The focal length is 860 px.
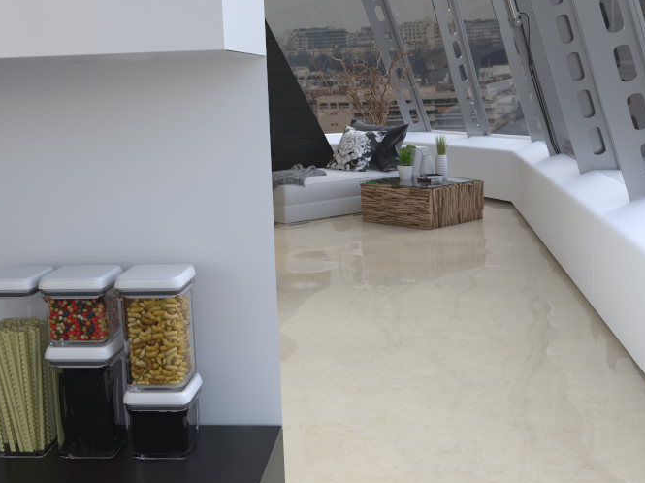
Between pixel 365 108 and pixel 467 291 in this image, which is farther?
pixel 365 108

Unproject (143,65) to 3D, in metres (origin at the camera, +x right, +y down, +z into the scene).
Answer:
(-0.31, -0.31, 1.50)

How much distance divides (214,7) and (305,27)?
35.8 feet

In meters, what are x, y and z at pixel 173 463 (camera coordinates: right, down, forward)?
(-0.25, 0.37, 1.44)

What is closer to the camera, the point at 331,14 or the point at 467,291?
the point at 467,291

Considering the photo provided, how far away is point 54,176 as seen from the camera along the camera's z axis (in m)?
1.55

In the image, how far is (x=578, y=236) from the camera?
570 cm

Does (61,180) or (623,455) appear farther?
(623,455)

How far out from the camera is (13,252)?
1.59 metres

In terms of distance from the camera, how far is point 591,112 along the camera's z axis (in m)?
6.62

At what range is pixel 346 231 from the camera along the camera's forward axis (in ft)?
28.0

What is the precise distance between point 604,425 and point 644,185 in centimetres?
198

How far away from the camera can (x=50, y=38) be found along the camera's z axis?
1.16 metres

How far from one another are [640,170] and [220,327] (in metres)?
4.13

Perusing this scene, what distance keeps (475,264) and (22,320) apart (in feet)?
18.6

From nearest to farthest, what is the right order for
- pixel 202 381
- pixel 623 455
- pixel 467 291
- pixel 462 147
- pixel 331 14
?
pixel 202 381 → pixel 623 455 → pixel 467 291 → pixel 462 147 → pixel 331 14

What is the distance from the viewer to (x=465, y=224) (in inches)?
342

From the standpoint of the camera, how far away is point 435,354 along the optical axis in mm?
4655

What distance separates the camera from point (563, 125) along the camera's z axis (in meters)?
7.99

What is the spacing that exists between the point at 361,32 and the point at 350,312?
23.4 ft

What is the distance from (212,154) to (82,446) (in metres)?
0.55

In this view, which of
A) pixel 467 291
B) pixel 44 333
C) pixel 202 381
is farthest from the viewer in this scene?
pixel 467 291

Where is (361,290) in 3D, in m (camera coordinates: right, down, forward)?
(0.28, 0.35, 6.12)
